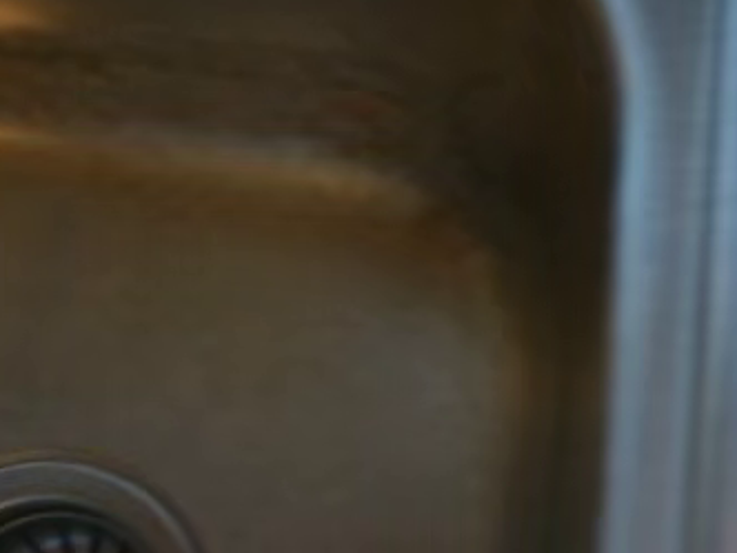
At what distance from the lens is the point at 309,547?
17.80 inches

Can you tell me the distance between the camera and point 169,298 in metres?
0.48

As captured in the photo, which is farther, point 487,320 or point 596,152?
point 487,320

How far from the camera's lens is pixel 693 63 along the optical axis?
0.863 feet

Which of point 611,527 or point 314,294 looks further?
point 314,294

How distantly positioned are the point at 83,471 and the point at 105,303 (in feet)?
0.20

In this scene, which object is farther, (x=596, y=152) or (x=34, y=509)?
(x=34, y=509)

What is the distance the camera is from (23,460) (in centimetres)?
48.2

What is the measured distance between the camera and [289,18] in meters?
0.41

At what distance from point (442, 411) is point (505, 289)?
47 millimetres

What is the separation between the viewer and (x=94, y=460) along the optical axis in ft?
1.56

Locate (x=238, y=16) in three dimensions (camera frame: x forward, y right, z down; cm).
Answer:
(41.6, -3.9, -7.8)

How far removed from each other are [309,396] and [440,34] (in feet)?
0.48

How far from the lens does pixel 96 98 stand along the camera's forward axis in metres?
0.47

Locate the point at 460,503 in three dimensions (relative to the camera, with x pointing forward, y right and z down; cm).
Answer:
(44.3, 3.1, 7.6)

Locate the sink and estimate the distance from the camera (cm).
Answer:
[347,320], 46.5 cm

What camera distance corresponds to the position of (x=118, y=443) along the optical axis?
0.47m
